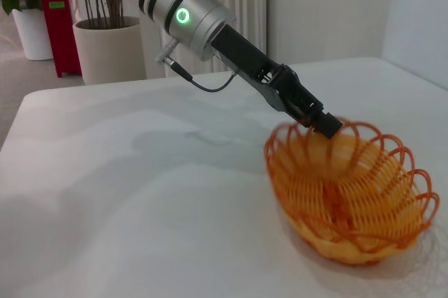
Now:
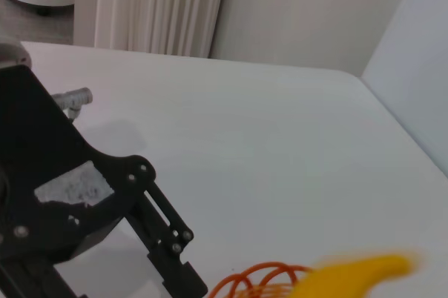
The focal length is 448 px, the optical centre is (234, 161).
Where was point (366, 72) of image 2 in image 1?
[381, 53]
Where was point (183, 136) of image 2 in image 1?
[249, 105]
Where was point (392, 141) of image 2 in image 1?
[407, 85]
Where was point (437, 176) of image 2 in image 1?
[446, 96]
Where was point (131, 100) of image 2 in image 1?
[210, 95]
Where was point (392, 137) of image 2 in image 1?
[408, 83]
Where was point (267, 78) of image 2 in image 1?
[304, 70]
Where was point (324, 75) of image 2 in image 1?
[348, 62]
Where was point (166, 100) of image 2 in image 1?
[233, 91]
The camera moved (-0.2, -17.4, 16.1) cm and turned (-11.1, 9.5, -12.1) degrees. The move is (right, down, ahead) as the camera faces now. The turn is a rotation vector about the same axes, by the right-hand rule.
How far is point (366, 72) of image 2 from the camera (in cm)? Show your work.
Same point in image 1: (381, 53)
Lens distortion: small
Without the rotation = (381, 53) rotated by (11.1, -9.5, 12.1) degrees = (337, -10)
Shift in y = -10 - 72 = -82 px
Pixels from centre = -10 - 161 = -171 px
Depth = (focal length × move down - pixels from centre × move ahead) / shift = (448 × (-17.4) - (-171) × 16.1) / (-82) = (-7795.2 - (-2753.1)) / (-82) = -5042.1 / (-82) = 61.5 cm
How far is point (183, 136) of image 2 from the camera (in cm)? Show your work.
Same point in image 1: (249, 105)
Lens distortion: small
Without the rotation = (249, 105) rotated by (11.1, -9.5, 12.1) degrees = (195, 10)
Shift in y = 10 - 136 = -126 px
Pixels from centre = 10 - 161 = -151 px
Depth = (focal length × move down - pixels from centre × move ahead) / shift = (448 × (-17.4) - (-151) × 16.1) / (-126) = (-7795.2 - (-2431.1)) / (-126) = -5364.1 / (-126) = 42.6 cm
